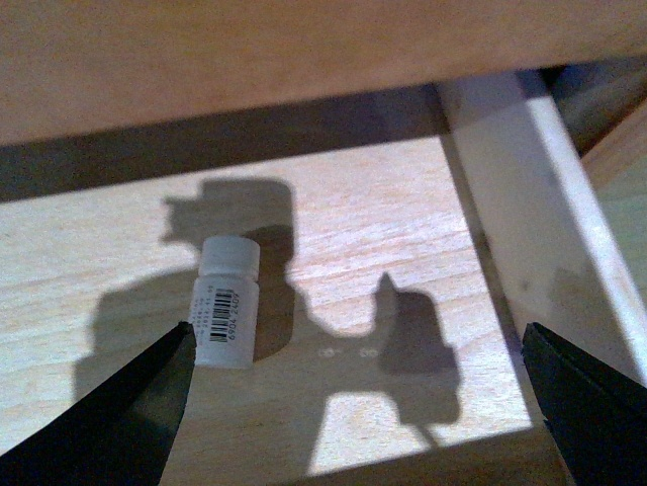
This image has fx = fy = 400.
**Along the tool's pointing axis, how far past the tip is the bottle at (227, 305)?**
61 mm

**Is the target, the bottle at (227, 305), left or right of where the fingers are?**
left

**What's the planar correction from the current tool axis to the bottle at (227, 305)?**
left by 49 mm, then down by 38 mm

